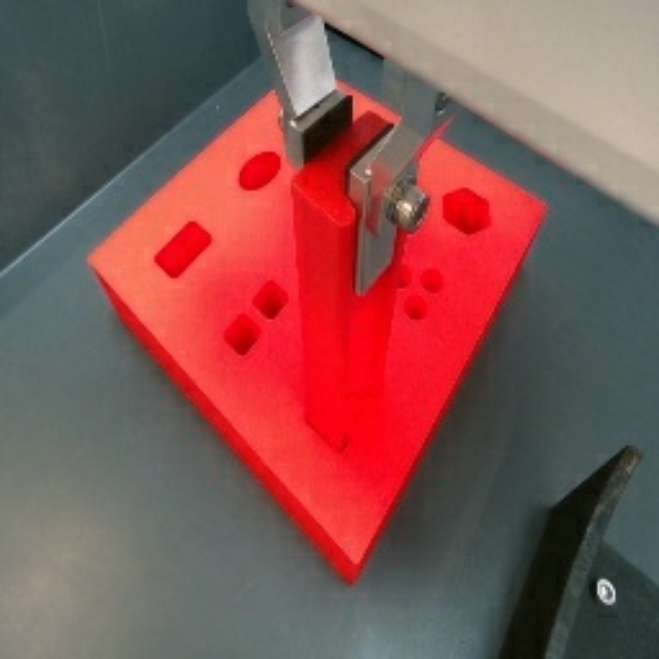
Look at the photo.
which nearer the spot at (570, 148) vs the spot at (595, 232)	the spot at (570, 148)
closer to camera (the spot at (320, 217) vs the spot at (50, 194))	the spot at (320, 217)
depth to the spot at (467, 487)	249 millimeters
